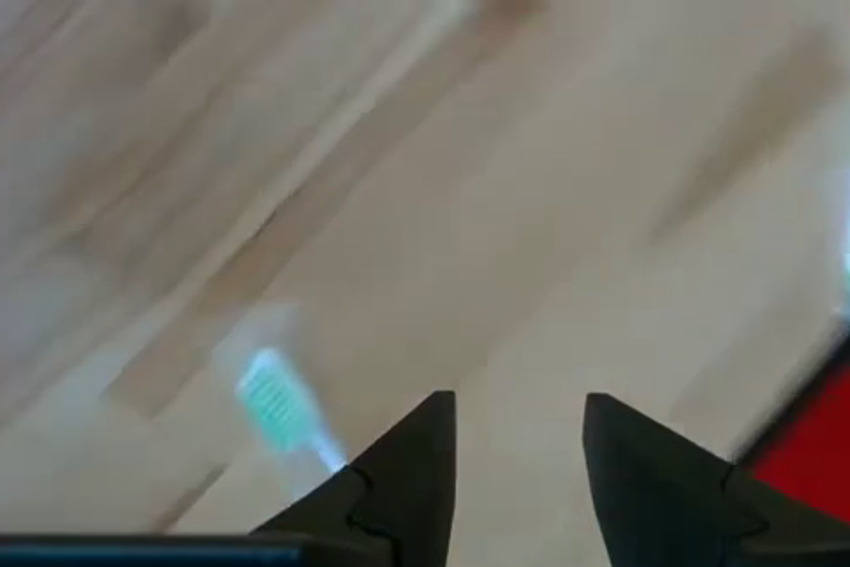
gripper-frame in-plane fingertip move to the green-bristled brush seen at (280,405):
left 2.7 in, then down 1.3 in
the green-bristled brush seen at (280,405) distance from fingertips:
3.9 in
